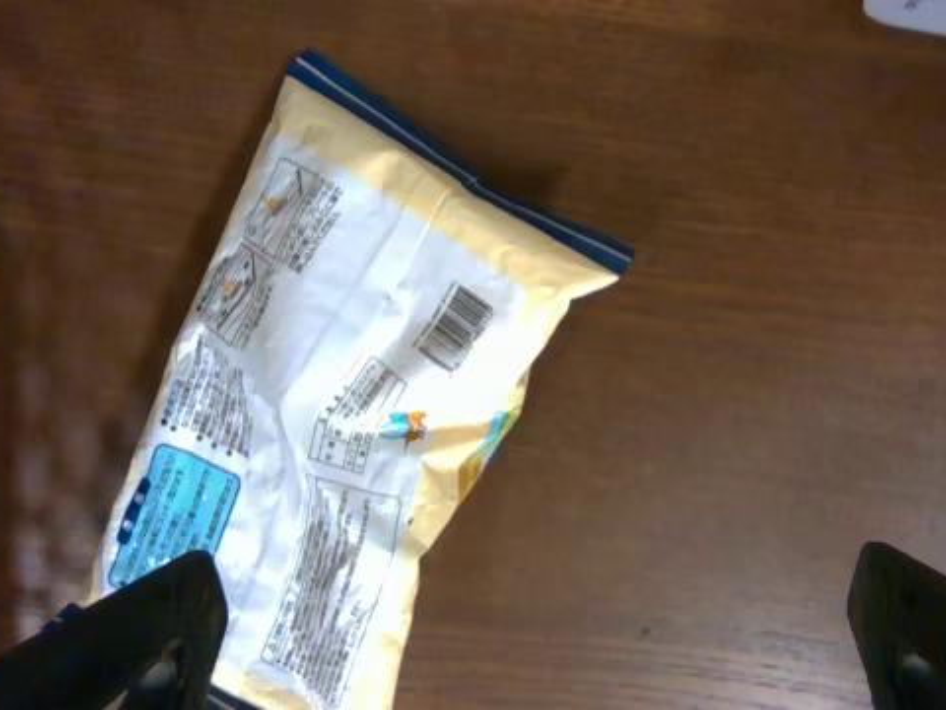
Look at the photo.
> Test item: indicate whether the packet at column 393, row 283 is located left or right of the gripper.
left
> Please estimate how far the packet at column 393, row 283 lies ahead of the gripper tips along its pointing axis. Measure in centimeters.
12.4 cm
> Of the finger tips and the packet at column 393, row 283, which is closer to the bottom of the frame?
the finger tips
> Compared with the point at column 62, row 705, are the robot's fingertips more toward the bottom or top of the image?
top
